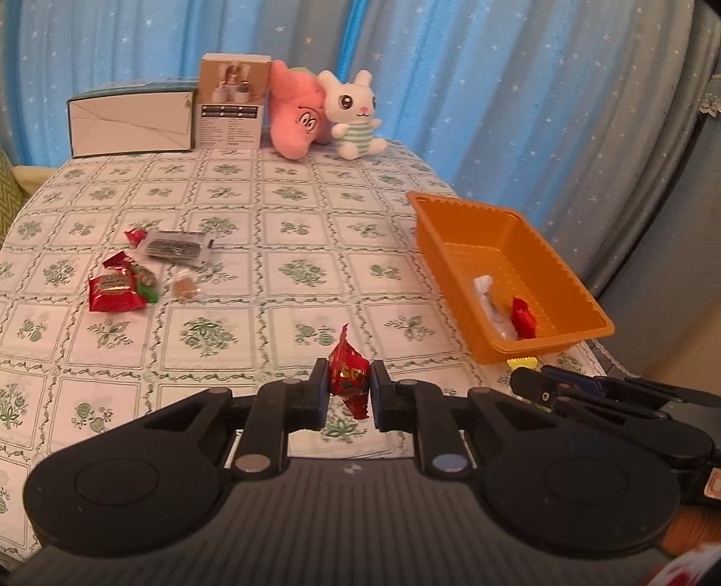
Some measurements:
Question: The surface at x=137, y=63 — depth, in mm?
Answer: 660mm

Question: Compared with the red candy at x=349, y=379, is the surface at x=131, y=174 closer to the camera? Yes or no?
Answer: No

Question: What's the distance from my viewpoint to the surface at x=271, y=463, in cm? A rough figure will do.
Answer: 6cm

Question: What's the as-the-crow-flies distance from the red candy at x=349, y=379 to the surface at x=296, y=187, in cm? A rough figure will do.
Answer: 44cm

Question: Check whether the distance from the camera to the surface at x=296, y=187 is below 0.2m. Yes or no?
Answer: No

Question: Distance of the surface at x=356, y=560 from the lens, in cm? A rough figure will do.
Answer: 4cm

